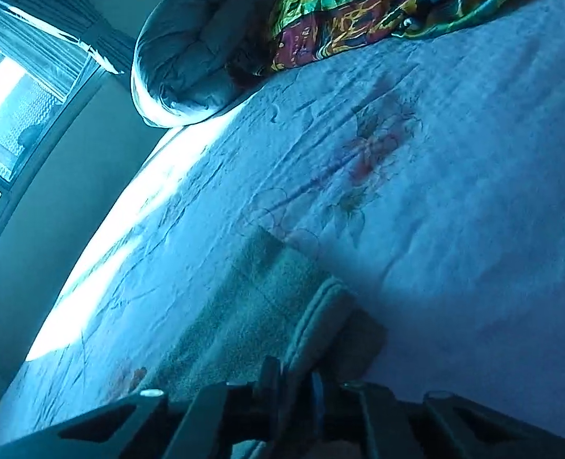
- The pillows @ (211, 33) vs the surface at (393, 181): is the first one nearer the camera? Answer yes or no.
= No.
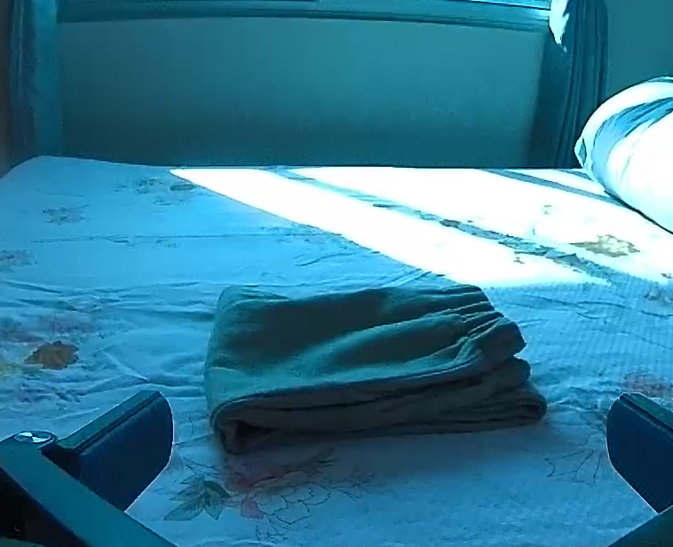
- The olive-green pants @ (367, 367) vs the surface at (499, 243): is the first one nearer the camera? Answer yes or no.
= Yes.
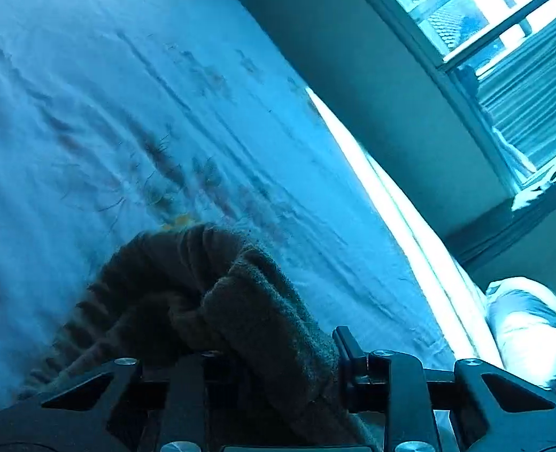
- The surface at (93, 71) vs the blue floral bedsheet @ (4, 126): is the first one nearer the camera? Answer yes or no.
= No.
